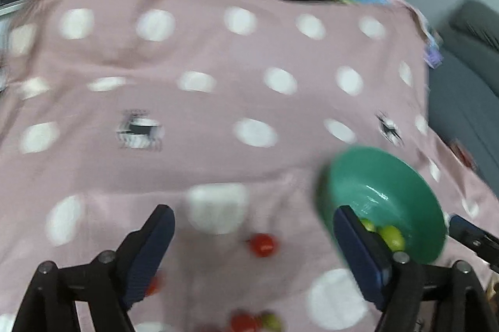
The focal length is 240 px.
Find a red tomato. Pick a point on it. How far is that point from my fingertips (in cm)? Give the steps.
Where the fingertips would meet: pixel (256, 207), depth ≈ 13.1 cm
Red tomato: pixel (262, 245), depth ≈ 25.0 cm
Ahead = object depth - fingertip depth = 25.0 - 13.1 = 11.9 cm
Right of the fingertips ≈ 0.7 cm
Down from the fingertips ≈ 7.7 cm
Straight-line distance = √(ahead² + right² + down²) = √(11.9² + 0.7² + 7.7²) = 14.2 cm
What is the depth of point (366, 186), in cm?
37.3
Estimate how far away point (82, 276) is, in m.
0.054
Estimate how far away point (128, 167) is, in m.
0.289
